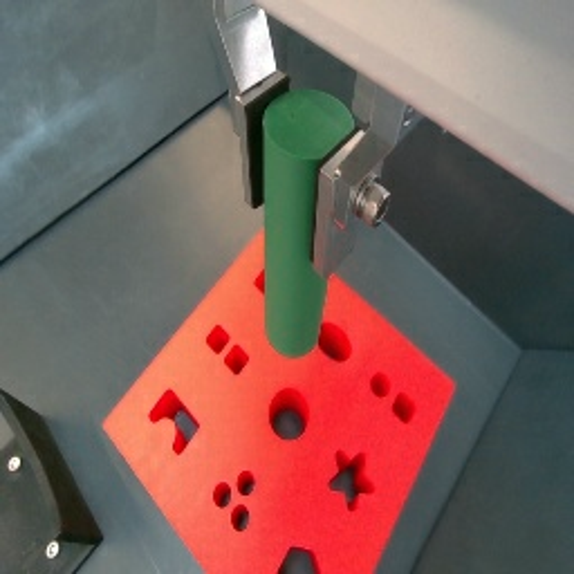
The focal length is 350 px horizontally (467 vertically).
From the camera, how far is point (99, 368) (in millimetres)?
376

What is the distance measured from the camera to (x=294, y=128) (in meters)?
0.123

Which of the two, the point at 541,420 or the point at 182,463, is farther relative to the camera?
the point at 541,420

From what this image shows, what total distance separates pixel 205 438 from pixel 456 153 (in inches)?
12.82

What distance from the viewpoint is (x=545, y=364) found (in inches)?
14.22

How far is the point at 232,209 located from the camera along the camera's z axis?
1.517 ft

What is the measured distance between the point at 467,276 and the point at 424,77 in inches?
15.25

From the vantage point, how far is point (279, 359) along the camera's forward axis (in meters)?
0.332

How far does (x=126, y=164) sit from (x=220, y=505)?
362 millimetres

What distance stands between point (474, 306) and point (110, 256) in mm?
443

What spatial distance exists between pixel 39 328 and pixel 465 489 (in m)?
0.464

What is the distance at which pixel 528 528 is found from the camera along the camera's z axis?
0.277 m

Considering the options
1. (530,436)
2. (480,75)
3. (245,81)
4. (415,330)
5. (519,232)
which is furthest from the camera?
(415,330)

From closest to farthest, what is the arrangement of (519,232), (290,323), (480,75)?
(480,75) < (290,323) < (519,232)

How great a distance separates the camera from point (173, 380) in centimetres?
32.1

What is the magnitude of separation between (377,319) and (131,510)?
0.893 feet

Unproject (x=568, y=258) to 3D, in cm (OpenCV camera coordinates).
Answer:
(26.7, -1.9, 32.2)

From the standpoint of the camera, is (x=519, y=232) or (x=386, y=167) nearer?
(x=519, y=232)

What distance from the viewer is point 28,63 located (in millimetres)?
422

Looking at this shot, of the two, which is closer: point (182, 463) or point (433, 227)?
point (182, 463)

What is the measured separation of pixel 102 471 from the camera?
0.336 metres

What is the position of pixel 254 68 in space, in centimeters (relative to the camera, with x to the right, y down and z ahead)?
(-1.0, -6.1, 12.9)

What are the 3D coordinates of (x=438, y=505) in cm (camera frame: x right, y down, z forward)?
(15.0, 15.6, 33.0)
